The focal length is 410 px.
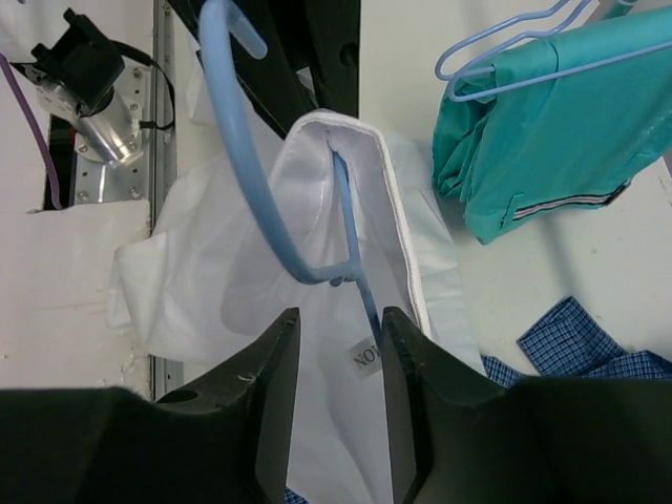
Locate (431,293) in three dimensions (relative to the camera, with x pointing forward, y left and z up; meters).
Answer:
(0.510, -0.111, -0.048)

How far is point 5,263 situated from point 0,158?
142 millimetres

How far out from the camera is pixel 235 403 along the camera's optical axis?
6.7 centimetres

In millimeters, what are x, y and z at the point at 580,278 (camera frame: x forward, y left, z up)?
(535, -312, -31)

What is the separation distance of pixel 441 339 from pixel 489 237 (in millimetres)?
133

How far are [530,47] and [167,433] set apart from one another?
32.3 centimetres

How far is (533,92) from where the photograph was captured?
0.305m

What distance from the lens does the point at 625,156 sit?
42.7 centimetres

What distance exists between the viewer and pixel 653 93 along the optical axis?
336 mm

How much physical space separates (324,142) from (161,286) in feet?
0.964

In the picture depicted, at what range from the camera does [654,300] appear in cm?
53.5

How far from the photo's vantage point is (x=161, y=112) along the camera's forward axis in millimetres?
553

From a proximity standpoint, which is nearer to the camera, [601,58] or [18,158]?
[601,58]

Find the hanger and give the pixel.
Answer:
[237, 156]

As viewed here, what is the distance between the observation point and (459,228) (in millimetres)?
541

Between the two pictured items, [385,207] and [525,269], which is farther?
[525,269]

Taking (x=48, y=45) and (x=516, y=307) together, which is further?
(x=516, y=307)

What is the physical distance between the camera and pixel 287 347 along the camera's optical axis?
117 mm
